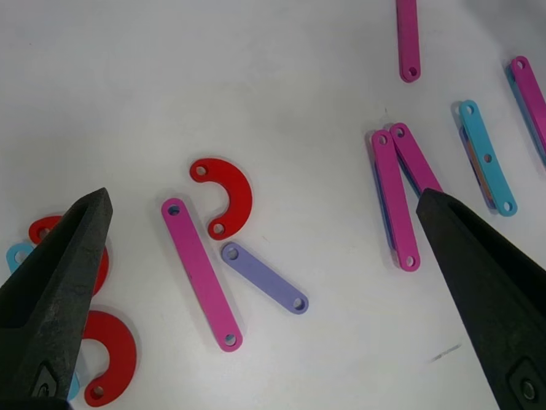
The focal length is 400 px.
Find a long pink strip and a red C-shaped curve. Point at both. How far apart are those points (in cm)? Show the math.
Long pink strip: pixel (386, 163), depth ~ 35.8 cm
Red C-shaped curve: pixel (105, 327), depth ~ 30.2 cm
Offset across the image ~ 27.1 cm
Depth offset = 35.8 - 30.2 = 5.6 cm
Total distance = sqrt(offset across the image**2 + depth offset**2) = sqrt(27.1**2 + 5.6**2) = 27.7 cm
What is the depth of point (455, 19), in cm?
40.3
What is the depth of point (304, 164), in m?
0.353
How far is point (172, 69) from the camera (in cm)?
33.9
